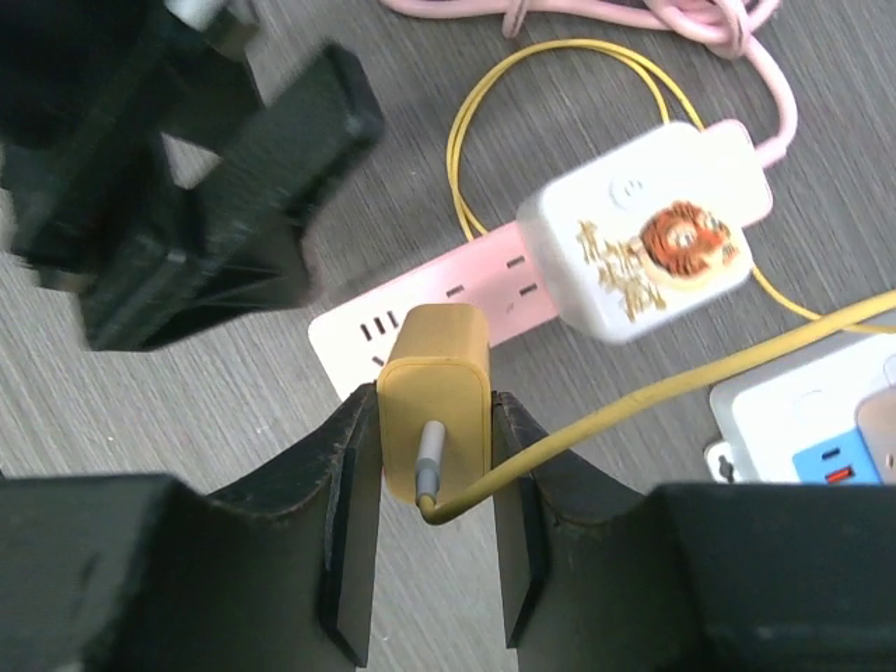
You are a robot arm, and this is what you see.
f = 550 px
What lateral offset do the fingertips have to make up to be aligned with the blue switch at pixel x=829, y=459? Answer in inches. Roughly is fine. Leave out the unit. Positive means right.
6
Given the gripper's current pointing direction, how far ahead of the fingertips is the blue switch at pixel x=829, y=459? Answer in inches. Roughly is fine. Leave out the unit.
1
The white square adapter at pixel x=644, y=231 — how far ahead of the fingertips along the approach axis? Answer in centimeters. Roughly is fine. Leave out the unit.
5
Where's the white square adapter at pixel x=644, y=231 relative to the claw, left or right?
right
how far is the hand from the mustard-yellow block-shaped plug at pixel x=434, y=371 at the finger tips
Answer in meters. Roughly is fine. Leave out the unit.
0.02
